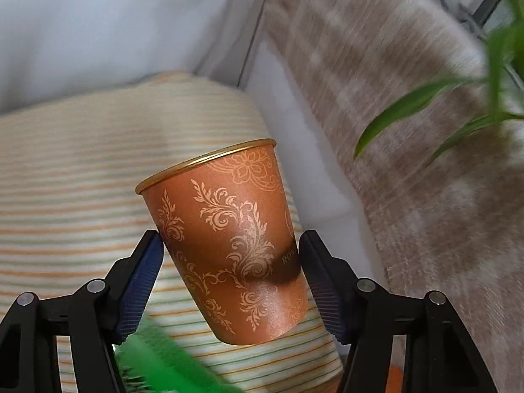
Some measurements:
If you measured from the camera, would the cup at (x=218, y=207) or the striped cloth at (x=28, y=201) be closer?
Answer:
The cup
